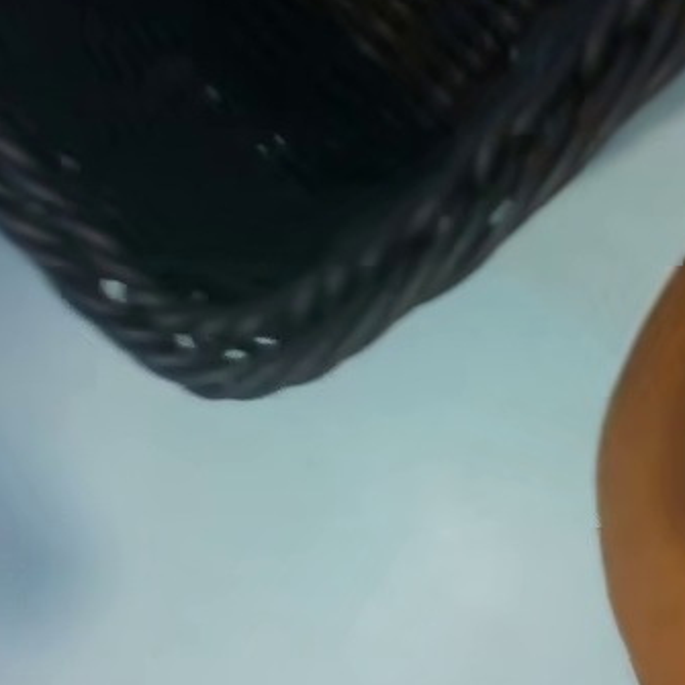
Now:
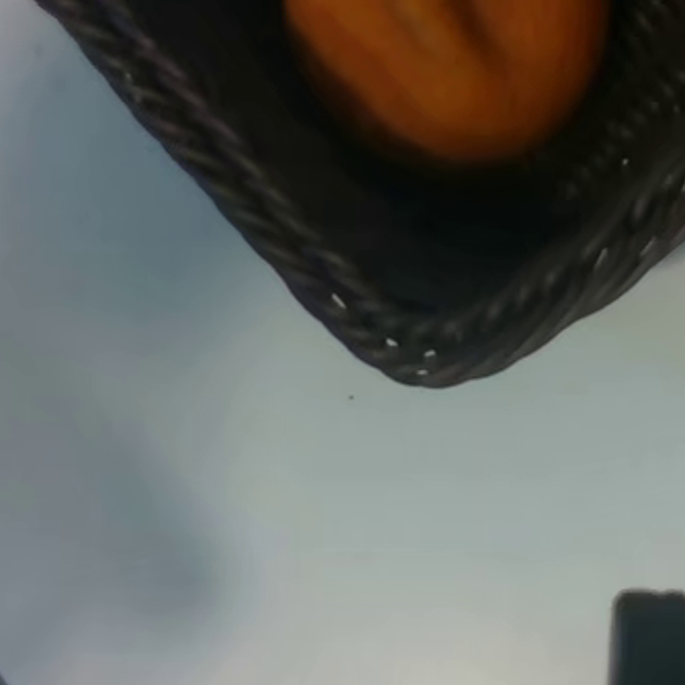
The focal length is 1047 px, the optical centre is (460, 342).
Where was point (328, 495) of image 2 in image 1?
[191, 473]
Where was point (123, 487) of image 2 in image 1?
out of view
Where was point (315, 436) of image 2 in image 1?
[172, 403]
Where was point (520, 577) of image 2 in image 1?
[419, 563]
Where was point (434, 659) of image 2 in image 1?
[325, 657]
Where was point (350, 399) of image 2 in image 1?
hidden
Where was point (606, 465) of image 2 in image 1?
[515, 431]
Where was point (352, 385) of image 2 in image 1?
hidden
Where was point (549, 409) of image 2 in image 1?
[445, 367]
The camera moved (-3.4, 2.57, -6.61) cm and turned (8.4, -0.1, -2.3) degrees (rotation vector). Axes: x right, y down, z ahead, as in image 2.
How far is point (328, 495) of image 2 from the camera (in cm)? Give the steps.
Match in image 1: (191, 473)
Lens distortion: small
Without the rotation = (191, 473) rotated by (-8.4, 0.1, 2.3) degrees = (177, 621)
Disparity in x = 177 - 328 = -151 px
Pixels from centre = 177 - 460 = -283 px
Depth = (focal length * move right - pixels from centre * move ahead) / disparity = (1047 * (-3.4) - (-283) * (-6.61)) / (-151) = (-3559.8 - 1870.63) / (-151) = -5430.43 / (-151) = 36.0 cm
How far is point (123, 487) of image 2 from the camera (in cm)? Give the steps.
Match in image 1: out of view, so can't triangulate
Depth by eye ~ 38.0 cm
